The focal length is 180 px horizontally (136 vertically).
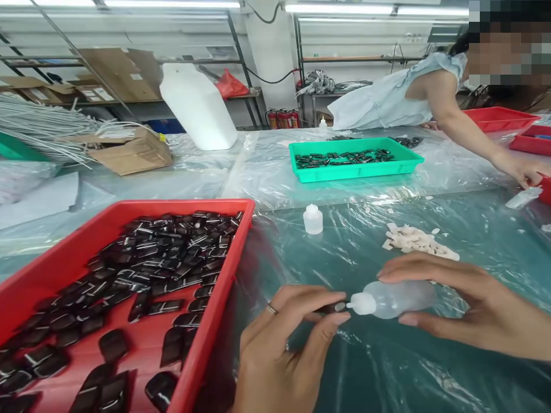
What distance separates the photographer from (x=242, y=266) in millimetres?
328

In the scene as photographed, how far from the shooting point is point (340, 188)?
1.488 feet

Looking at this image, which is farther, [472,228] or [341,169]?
[341,169]

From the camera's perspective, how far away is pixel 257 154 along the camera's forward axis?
2.325 feet

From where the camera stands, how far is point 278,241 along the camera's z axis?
347 millimetres

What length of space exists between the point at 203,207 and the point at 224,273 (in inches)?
7.99

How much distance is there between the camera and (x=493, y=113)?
56.8cm

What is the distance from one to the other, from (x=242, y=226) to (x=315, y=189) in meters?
0.238

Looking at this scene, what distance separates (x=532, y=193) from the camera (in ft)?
0.818

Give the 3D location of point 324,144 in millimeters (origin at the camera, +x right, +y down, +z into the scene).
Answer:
(184, -311, 651)

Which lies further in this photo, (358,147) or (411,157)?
(358,147)

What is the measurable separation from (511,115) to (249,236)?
4.135ft

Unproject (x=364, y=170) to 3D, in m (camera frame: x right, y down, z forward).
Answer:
(0.248, -0.137, 0.458)

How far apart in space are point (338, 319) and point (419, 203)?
0.375 m

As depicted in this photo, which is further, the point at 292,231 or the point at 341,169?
the point at 341,169

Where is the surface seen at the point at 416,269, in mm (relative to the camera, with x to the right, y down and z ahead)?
(120, 72, 130)

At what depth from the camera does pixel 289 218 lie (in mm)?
392

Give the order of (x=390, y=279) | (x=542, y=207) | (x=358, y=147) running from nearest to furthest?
(x=390, y=279) → (x=542, y=207) → (x=358, y=147)

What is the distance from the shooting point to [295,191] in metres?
0.468

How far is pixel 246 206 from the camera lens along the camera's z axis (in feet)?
1.248

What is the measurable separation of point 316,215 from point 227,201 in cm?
19.0

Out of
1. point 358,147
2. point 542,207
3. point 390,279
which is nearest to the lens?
point 390,279

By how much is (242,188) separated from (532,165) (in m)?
0.733
